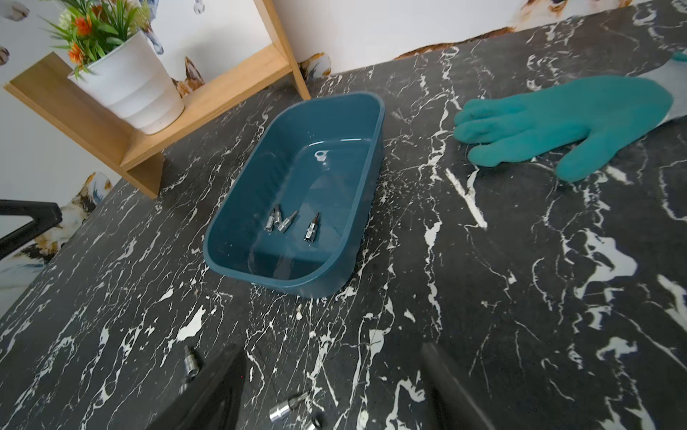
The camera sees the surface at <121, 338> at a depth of 312 millimeters.
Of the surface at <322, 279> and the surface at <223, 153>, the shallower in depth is the surface at <322, 279>.
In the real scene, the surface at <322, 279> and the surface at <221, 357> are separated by 121 millimeters, point to point.
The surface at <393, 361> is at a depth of 196 millimeters.
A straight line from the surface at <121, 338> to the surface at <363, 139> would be 407 millimeters long.
